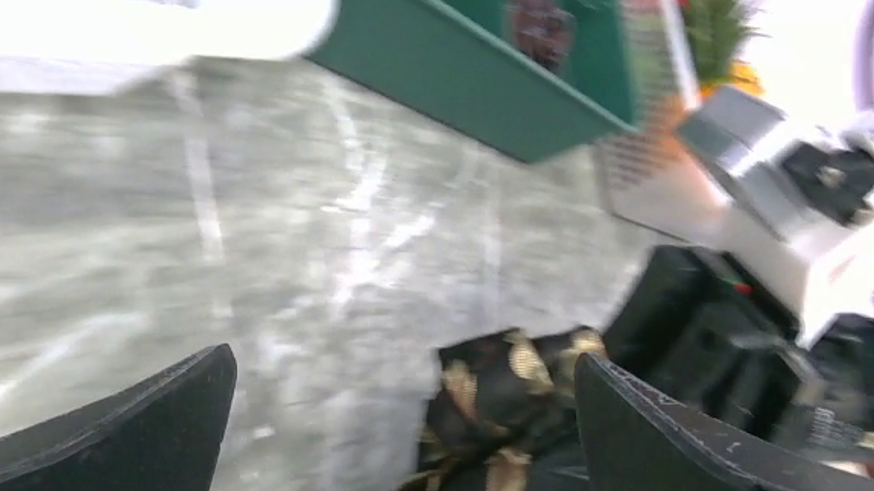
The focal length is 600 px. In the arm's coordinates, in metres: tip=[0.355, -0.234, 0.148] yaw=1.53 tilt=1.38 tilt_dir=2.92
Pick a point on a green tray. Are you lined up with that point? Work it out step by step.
Green tray: at (420, 31)
Where the gripper would land if lowered vertically: (191, 435)
Gap right in the image ≈ 0.050 m
Gap up in the image ≈ 0.198 m
Image right, in the arm's axes = (cos(yaw), sin(yaw)) = (cos(1.53), sin(1.53)) = (0.041, 0.999)
Image up, in the arm's axes = (-sin(yaw), cos(yaw)) = (-0.999, 0.041)
Move = gap right × image right + gap up × image up = 0.050 × (0.041, 0.999) + 0.198 × (-0.999, 0.041) = (-0.196, 0.058) m
Goal = tip + move = (0.355, -0.234) + (-0.196, 0.058) = (0.159, -0.176) m
Distance to move = √((-0.196)² + 0.058²) = 0.204 m
Lined up (within 0.02 m)? 0.204 ≥ 0.02, so no
